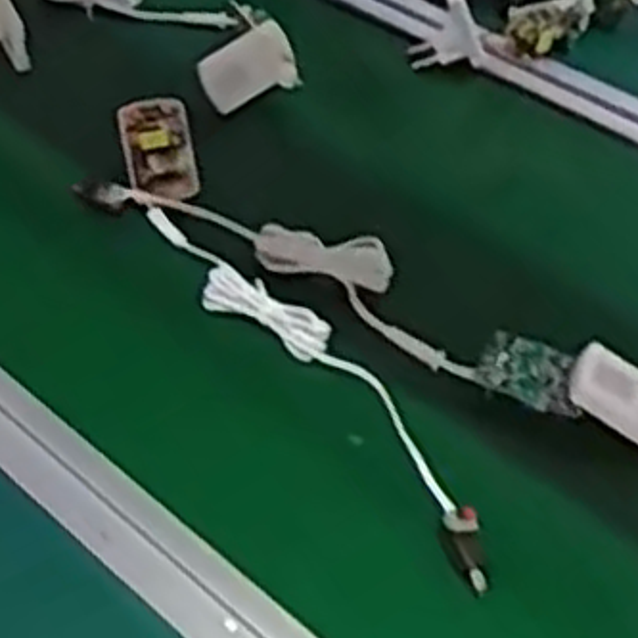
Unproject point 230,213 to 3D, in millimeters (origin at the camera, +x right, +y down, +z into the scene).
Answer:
(-51, -61, 759)

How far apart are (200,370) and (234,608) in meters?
0.167

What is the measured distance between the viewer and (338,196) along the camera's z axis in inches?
32.18

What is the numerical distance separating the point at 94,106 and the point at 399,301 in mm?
370

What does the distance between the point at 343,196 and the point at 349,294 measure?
12.3 centimetres

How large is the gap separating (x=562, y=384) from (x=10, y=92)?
1.591 feet

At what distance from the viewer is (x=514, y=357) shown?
671 millimetres

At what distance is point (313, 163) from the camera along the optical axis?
32.97 inches

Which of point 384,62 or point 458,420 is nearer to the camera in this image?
point 458,420

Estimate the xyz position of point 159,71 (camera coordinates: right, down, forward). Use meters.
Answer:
(-0.119, -0.185, 0.968)

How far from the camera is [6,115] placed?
959mm

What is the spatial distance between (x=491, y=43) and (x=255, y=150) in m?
0.184

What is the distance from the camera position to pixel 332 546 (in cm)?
61.5

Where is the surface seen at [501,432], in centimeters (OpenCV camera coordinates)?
(8.8, 5.5, 65.4)

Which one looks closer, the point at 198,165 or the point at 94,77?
the point at 198,165

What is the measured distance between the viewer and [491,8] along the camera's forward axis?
948mm

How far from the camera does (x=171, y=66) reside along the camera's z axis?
0.966 meters

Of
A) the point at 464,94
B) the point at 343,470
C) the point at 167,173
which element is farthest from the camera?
the point at 464,94

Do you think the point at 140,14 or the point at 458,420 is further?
the point at 140,14

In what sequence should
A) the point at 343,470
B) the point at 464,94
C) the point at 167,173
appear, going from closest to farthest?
the point at 343,470 < the point at 167,173 < the point at 464,94

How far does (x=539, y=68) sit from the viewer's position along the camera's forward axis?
895 millimetres

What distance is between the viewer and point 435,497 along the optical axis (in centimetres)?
61.2

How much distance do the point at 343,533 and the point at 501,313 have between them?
7.25 inches
